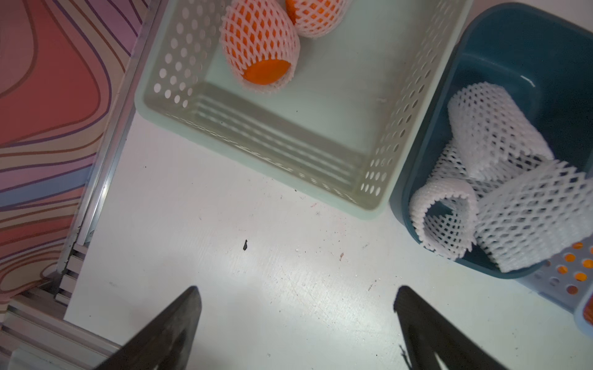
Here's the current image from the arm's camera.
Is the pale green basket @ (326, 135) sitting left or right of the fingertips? right
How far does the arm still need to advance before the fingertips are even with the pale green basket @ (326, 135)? 20.4 cm
